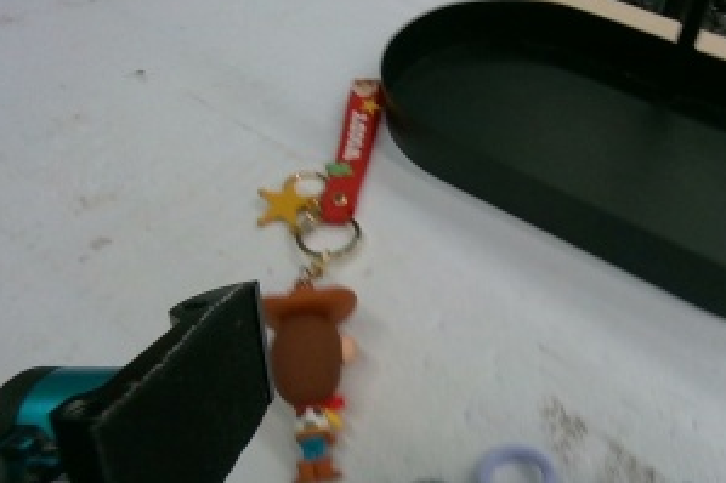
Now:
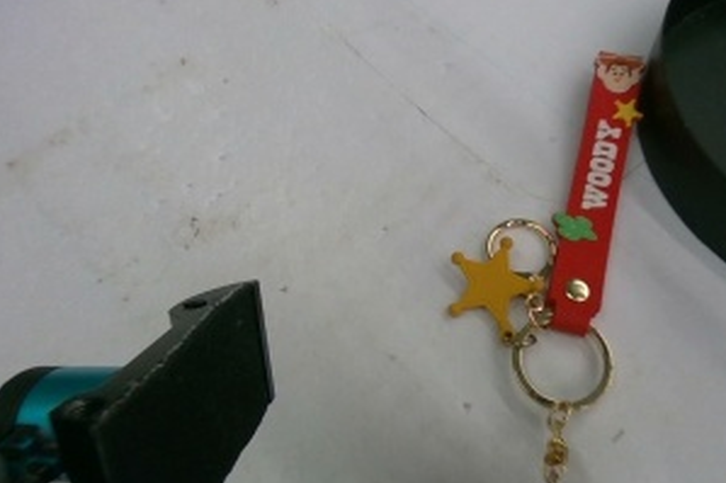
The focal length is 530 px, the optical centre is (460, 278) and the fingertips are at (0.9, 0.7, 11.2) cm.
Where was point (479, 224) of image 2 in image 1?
[280, 177]
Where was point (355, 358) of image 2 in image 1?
[195, 256]
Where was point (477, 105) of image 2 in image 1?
[282, 119]
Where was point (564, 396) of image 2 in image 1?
[327, 249]
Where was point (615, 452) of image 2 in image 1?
[364, 279]
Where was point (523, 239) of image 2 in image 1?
[307, 180]
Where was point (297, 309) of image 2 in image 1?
[156, 236]
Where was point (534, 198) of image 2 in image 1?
[317, 161]
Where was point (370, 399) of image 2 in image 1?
[204, 275]
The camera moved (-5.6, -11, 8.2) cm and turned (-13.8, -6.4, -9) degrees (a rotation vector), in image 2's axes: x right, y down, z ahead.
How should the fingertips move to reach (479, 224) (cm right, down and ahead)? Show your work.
Same point in image 1: (280, 177)
Lens distortion: small
Corrected for the turn = (280, 177) rotated by (13.8, 6.4, 9) degrees = (361, 17)
Shift in y = 17 - 224 = -207 px
Pixels from centre = 17 - 278 = -261 px
Depth = (focal length × move down - pixels from centre × move ahead) / shift = (530 × (-11) - (-261) × 8.2) / (-207) = (-5830 - (-2140.2)) / (-207) = -3689.8 / (-207) = 17.8 cm
Right of the camera = (x - centre x) × depth / focal length = (479 - 460) × 17.8 / 530 = 0.6 cm
Down from the camera = (y - centre y) × depth / focal length = (224 - 278) × 17.8 / 530 = -1.8 cm
Offset = (right, down, depth) - fingertips = (0.6, -1.8, 17.8) - (0.9, 0.7, 11.2) = (-0.3, -2.5, 6.6) cm
Would closing now pinch that exact spot? no
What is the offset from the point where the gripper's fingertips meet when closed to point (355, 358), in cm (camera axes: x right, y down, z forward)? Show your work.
Same point in image 1: (195, 256)
Lens distortion: small
Corrected for the turn = (195, 256) rotated by (13.8, 6.4, 9) degrees = (271, 91)
Shift in y = 91 - 358 = -267 px
Pixels from centre = 91 - 278 = -187 px
Depth = (focal length × move down - pixels from centre × move ahead) / shift = (530 × (-11) - (-187) × 8.2) / (-267) = (-5830 - (-1533.4)) / (-267) = -4296.6 / (-267) = 16.1 cm
Right of the camera = (x - centre x) × depth / focal length = (355 - 460) × 16.1 / 530 = -3.2 cm
Down from the camera = (y - centre y) × depth / focal length = (358 - 278) × 16.1 / 530 = 2.4 cm
Offset = (right, down, depth) - fingertips = (-3.2, 2.4, 16.1) - (0.9, 0.7, 11.2) = (-4.1, 1.7, 4.9) cm
Would closing now pinch that exact spot? no
